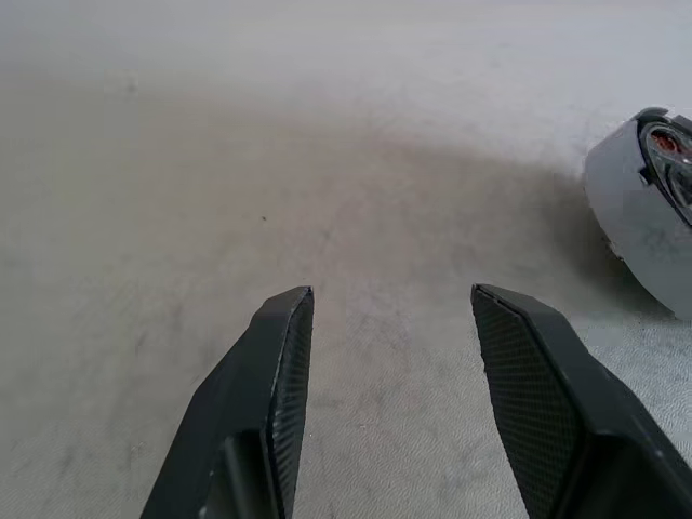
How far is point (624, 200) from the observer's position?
0.496 ft

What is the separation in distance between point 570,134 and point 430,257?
130mm

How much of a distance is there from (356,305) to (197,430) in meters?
0.102

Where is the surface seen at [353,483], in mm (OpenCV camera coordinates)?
(2, 63, 120)

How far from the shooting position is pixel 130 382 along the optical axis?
12.9cm

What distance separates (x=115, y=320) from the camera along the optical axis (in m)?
0.142

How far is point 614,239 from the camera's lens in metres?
0.153

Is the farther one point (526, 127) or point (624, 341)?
point (526, 127)

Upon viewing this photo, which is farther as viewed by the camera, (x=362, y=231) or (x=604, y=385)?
(x=362, y=231)

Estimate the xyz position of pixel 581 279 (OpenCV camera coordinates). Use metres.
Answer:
(0.095, 0.007, 0.172)

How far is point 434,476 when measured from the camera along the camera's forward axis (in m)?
0.125

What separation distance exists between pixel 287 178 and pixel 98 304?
9.2 centimetres

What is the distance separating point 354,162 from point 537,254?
0.307 ft

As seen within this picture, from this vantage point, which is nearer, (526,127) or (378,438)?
(378,438)

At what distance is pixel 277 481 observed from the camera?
65 millimetres

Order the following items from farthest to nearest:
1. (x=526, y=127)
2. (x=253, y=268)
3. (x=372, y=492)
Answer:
(x=526, y=127) → (x=253, y=268) → (x=372, y=492)

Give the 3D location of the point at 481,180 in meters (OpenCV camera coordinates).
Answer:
(0.067, -0.041, 0.211)

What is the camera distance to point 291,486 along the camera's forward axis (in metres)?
0.072

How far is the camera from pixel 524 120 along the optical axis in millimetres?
245

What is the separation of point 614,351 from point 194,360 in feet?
0.476

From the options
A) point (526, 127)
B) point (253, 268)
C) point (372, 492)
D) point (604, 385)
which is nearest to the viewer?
point (604, 385)

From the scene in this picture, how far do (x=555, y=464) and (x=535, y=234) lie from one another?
14.0cm

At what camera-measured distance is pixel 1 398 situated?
12.2 cm
